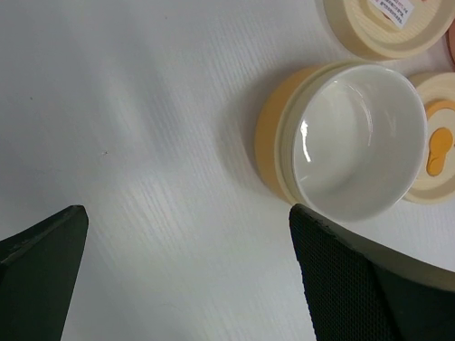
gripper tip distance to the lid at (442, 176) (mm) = 286
